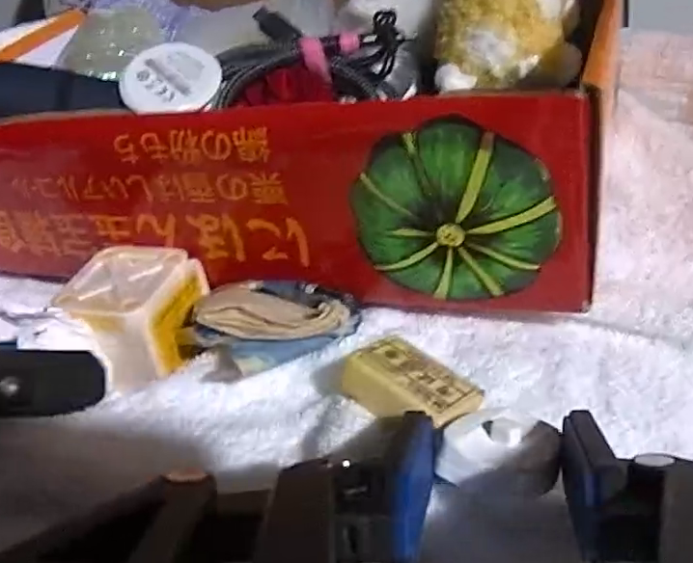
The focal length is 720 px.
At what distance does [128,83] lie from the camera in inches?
9.97

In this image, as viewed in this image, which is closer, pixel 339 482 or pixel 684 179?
pixel 339 482

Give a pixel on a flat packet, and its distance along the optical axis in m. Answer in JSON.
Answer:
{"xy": [269, 317], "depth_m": 0.195}

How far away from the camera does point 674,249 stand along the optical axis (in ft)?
0.714

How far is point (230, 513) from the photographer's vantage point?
0.090 meters

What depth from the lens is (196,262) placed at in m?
0.229

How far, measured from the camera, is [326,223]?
7.99 inches

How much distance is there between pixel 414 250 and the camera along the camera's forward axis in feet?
0.650

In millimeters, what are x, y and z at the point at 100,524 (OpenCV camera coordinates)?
(-31, 30, 82)

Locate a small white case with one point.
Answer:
(496, 447)

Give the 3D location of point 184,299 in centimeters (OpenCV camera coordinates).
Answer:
(-5.1, 0.6, 22.0)

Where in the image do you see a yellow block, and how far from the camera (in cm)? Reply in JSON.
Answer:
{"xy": [411, 380], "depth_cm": 17.5}

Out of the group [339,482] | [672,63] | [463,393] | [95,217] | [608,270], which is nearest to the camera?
[339,482]

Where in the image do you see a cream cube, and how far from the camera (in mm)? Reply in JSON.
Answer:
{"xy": [134, 303], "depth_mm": 208}

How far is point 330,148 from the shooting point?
7.33 inches

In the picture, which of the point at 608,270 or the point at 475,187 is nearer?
the point at 475,187

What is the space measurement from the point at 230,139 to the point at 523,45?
0.123 metres

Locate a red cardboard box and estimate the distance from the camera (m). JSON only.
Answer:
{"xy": [245, 192], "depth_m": 0.206}

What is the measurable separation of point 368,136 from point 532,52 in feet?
0.353

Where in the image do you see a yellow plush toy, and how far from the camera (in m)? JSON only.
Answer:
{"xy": [501, 18], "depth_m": 0.251}

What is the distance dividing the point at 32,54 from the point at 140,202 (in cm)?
21.1

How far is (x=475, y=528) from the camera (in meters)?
0.135

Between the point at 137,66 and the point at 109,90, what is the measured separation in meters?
0.014
